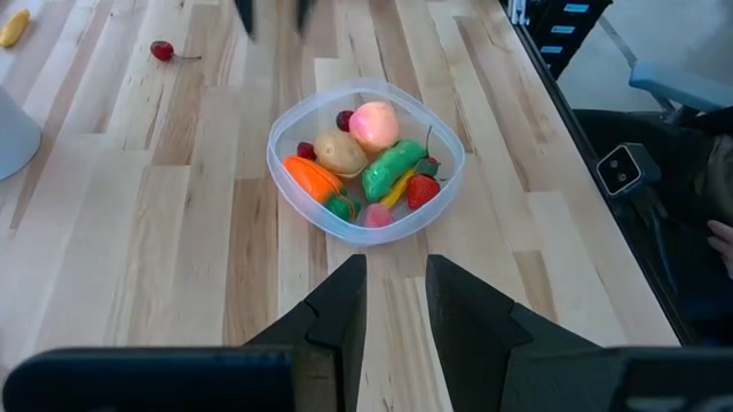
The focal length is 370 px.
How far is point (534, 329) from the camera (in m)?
0.065
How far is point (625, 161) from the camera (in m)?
0.398
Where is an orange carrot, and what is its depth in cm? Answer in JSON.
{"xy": [312, 176], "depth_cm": 33.9}
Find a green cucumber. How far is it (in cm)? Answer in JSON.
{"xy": [389, 171], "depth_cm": 35.3}
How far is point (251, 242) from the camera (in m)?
0.342
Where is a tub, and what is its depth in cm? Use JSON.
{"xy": [369, 231], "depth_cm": 32.4}
